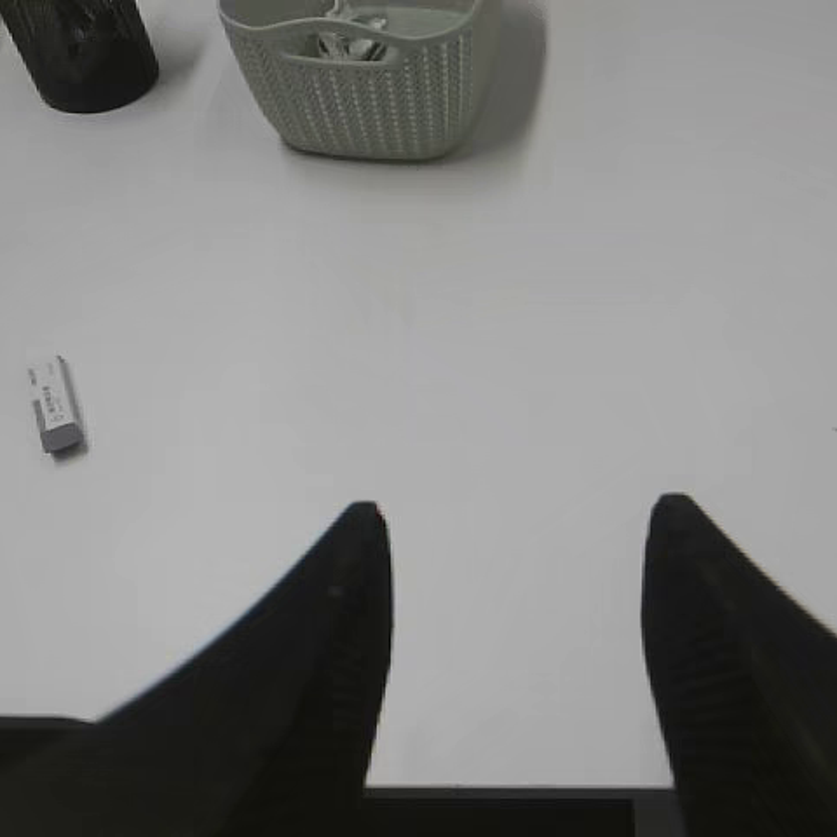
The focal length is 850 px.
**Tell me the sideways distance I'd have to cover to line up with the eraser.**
21.3 centimetres to the left to line up with the eraser.

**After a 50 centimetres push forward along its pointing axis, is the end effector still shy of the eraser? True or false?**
False

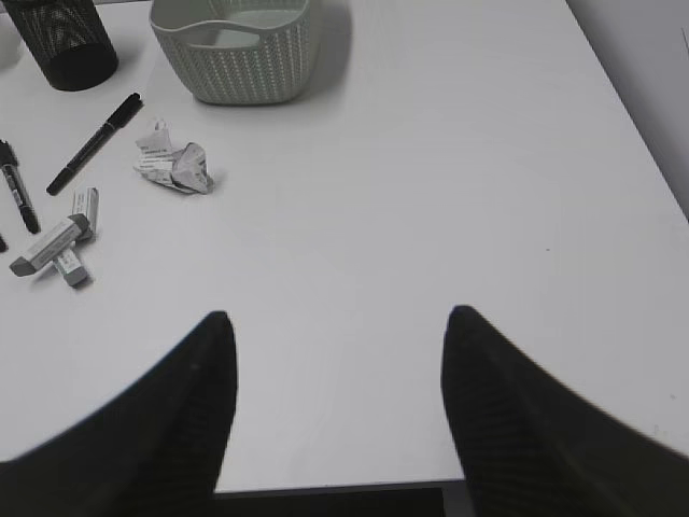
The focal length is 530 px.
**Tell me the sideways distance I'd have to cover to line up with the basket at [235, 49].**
8.6 centimetres to the left to line up with the basket.

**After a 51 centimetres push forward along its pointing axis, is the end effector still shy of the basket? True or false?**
False

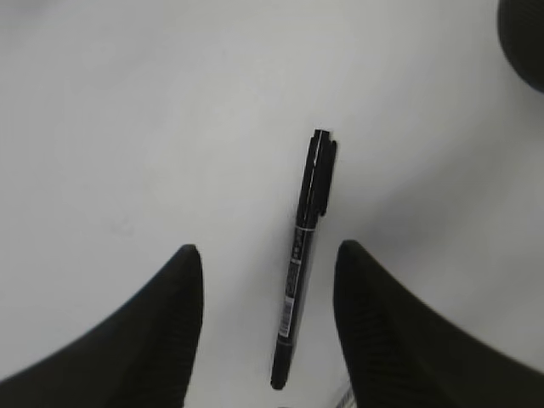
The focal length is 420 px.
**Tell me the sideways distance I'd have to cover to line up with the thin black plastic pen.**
1.9 centimetres to the right to line up with the thin black plastic pen.

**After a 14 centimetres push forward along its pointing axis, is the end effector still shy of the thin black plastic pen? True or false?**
False

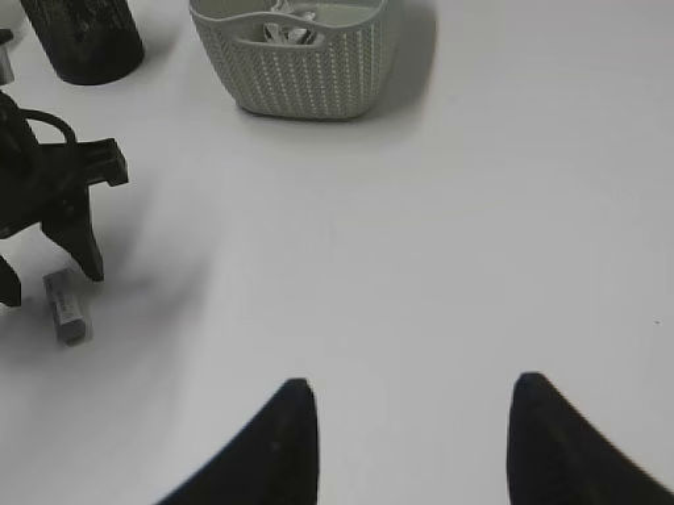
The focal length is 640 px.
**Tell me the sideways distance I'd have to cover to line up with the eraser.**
21.3 centimetres to the left to line up with the eraser.

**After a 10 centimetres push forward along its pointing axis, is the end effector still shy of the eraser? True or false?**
True

